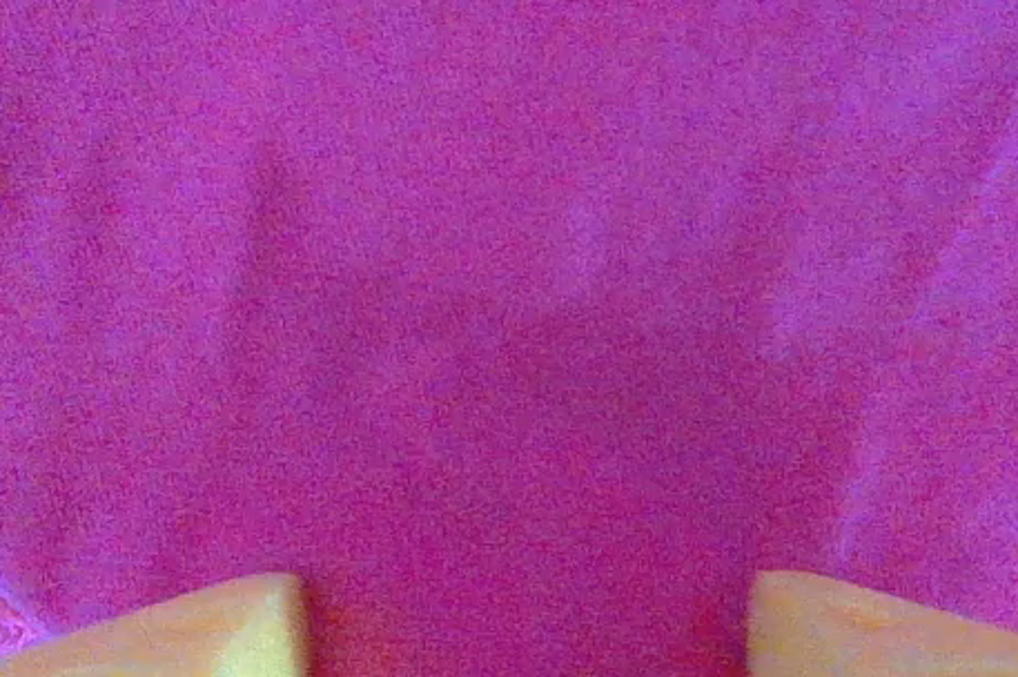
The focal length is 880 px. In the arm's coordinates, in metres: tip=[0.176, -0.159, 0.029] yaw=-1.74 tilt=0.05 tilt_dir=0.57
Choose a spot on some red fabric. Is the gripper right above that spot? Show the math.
Red fabric: at (511, 197)
Going straight down, the gripper lands at: (529, 551)
Offset right in the image ~ -0.001 m
Offset up in the image ~ 0.042 m
Image right, in the arm's axes = (cos(yaw), sin(yaw)) = (cos(-1.74), sin(-1.74)) = (-0.168, -0.986)
Image up, in the arm's axes = (-sin(yaw), cos(yaw)) = (0.986, -0.168)
Move = offset right * image right + offset up * image up = -0.001 * (-0.168, -0.986) + 0.042 * (0.986, -0.168) = (0.042, -0.006) m
New position = tip + move = (0.176, -0.159) + (0.042, -0.006) = (0.218, -0.165) m
Length of the move = sqrt(0.042**2 + (-0.006)**2) = 0.042 m
Lined up (within 0.02 m)? 0.042 >= 0.02, so no
